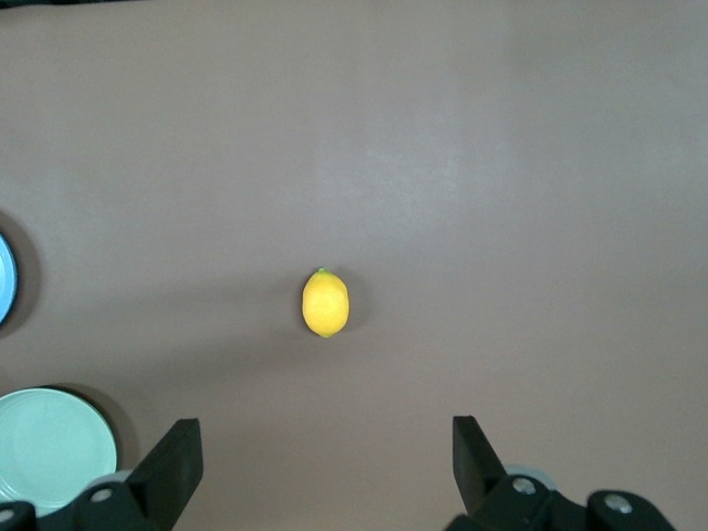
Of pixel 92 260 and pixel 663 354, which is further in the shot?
pixel 663 354

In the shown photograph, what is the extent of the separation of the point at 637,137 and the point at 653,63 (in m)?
0.100

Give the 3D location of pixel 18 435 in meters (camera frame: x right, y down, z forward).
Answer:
(-0.476, 0.236, 0.597)

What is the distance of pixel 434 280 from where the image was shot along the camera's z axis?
0.605 metres

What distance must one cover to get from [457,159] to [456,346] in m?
0.264

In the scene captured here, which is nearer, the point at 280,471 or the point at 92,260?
the point at 92,260

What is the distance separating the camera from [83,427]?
0.598m

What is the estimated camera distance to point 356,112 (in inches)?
22.64

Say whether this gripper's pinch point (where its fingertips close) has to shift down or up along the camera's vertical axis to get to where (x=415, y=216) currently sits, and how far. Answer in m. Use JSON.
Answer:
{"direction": "up", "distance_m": 0.130}

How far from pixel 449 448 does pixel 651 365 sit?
32.4 centimetres

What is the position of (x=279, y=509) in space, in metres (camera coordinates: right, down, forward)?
(-0.115, 0.361, 0.633)

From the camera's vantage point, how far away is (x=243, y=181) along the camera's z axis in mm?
579

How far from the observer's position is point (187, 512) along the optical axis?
2.060ft

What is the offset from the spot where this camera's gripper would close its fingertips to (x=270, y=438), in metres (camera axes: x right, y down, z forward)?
(-0.115, 0.190, 0.457)

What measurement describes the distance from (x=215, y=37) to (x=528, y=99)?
0.427 metres

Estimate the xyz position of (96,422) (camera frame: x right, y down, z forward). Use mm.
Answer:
(-364, 217, 593)

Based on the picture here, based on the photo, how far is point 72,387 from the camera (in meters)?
0.601

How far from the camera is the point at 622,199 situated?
0.602m

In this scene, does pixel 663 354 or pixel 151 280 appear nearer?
pixel 151 280

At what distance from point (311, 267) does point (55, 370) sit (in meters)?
0.389

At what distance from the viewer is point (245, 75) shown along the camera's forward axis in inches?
22.22

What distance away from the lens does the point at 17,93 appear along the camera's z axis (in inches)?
21.87

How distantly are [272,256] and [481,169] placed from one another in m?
0.312

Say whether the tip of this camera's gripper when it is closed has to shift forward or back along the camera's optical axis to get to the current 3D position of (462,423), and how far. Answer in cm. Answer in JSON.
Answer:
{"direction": "back", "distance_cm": 2.3}

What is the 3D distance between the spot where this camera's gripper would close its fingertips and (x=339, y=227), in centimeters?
44.3
